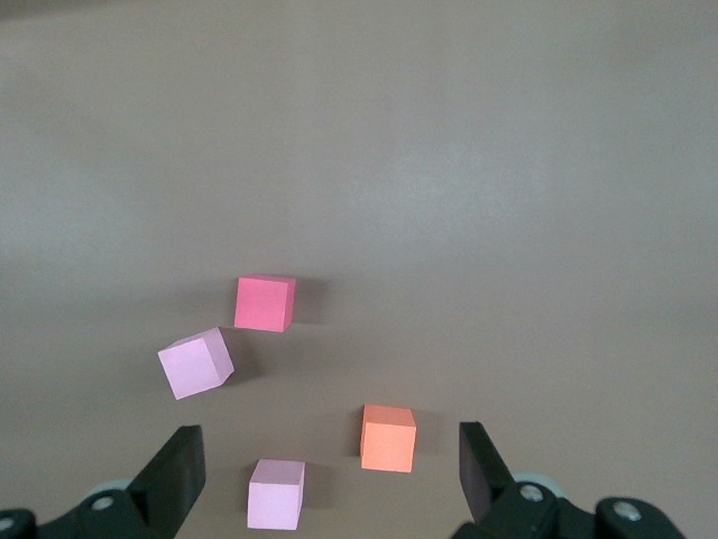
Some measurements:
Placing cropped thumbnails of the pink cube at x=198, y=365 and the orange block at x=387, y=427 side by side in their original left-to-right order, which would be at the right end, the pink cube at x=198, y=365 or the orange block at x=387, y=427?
the orange block
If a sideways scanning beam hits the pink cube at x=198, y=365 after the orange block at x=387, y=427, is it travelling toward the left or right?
left
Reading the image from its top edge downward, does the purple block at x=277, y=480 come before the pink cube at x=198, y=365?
no
